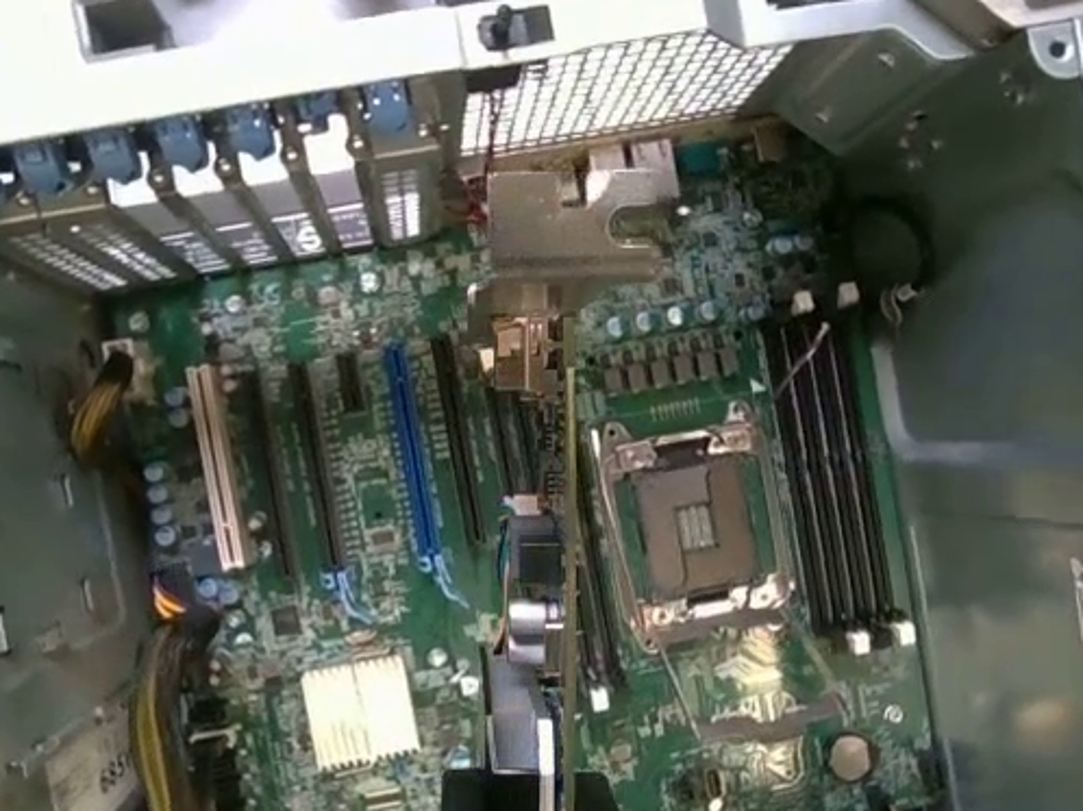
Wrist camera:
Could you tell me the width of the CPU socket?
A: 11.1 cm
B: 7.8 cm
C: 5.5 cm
B

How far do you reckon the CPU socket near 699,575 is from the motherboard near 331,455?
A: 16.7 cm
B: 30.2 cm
A

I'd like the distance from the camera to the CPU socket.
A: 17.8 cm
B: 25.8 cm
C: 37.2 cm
C

